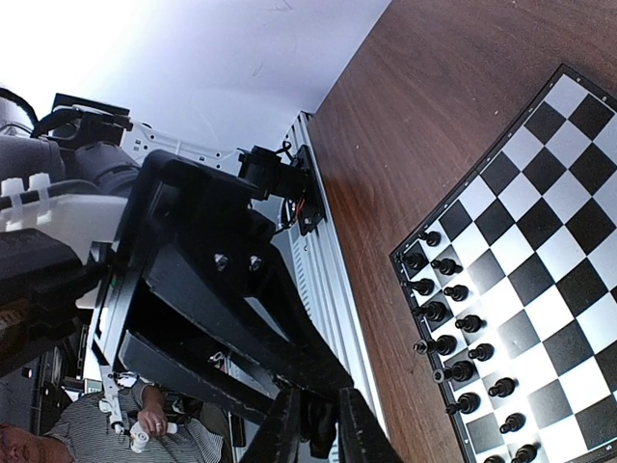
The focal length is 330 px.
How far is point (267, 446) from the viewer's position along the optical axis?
2.46 inches

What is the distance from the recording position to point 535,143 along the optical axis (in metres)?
0.230

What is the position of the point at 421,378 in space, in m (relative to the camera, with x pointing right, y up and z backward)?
(0.113, -0.156, -0.305)

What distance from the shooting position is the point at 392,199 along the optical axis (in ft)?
1.332

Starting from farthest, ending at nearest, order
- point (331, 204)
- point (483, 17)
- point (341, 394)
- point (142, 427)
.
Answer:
point (142, 427) → point (331, 204) → point (483, 17) → point (341, 394)

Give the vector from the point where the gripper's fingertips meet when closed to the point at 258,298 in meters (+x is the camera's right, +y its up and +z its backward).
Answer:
(-0.025, 0.024, -0.047)

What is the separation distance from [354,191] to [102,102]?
23.09 inches

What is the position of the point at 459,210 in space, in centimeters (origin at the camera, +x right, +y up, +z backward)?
(14.0, 1.8, -29.4)

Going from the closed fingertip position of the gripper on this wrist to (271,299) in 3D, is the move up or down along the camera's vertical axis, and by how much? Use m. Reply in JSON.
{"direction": "up", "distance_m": 0.025}

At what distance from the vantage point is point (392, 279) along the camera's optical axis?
0.378 metres

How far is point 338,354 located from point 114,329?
0.367 m

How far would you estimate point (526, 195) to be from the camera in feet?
0.763

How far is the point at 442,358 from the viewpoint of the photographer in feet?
0.893

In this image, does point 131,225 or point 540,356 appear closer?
point 131,225

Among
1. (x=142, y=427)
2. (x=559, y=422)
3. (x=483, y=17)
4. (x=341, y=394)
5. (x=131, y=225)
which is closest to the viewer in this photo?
(x=341, y=394)

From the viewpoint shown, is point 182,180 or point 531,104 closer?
point 182,180

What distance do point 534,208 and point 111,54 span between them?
2.445ft

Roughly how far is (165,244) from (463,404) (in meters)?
0.255

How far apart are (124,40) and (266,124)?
0.384 meters

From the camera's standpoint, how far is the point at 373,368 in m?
0.369

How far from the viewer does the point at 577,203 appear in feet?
0.625

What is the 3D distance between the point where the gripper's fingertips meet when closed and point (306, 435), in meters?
0.014

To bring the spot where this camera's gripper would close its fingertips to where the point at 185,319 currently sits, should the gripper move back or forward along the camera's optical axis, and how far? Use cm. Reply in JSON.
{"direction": "forward", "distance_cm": 3.4}

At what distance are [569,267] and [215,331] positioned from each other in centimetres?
23.8

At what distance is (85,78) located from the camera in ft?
1.762

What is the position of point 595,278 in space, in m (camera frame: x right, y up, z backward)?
(0.198, -0.035, -0.169)

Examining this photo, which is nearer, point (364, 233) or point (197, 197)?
point (197, 197)
